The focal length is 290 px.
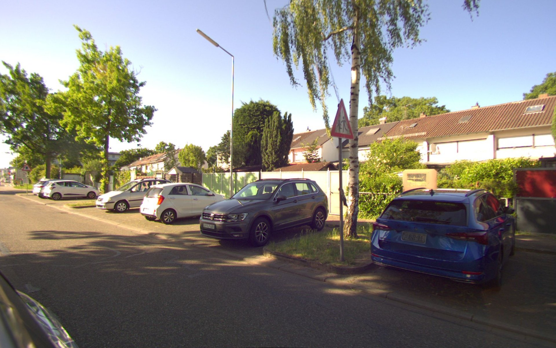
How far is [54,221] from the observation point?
1115 centimetres

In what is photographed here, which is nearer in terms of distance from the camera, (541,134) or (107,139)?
(107,139)

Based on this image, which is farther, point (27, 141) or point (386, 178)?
point (27, 141)

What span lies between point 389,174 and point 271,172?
18.3 ft

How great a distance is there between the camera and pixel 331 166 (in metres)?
14.5

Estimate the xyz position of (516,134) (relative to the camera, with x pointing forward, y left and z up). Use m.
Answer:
(21.57, -18.12, 2.80)

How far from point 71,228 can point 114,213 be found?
15.6ft

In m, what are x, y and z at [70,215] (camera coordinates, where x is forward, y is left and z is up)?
(13.85, 9.76, -1.97)

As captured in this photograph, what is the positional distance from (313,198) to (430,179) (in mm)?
4236

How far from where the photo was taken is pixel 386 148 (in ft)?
76.0

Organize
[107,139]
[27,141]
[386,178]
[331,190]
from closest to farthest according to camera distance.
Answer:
1. [386,178]
2. [331,190]
3. [107,139]
4. [27,141]

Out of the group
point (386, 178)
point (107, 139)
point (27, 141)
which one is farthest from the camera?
point (27, 141)

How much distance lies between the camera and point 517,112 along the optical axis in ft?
75.2

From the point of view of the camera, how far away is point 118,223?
10.9 m

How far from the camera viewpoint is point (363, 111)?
51.1m

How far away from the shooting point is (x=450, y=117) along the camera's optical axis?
2770 cm

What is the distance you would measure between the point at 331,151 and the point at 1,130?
36.1m

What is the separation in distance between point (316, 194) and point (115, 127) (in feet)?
49.9

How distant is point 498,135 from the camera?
22.4 metres

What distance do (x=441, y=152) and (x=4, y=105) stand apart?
1769 inches

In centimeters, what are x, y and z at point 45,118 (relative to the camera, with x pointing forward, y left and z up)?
(3236, 2551, 590)

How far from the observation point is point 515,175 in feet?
31.5
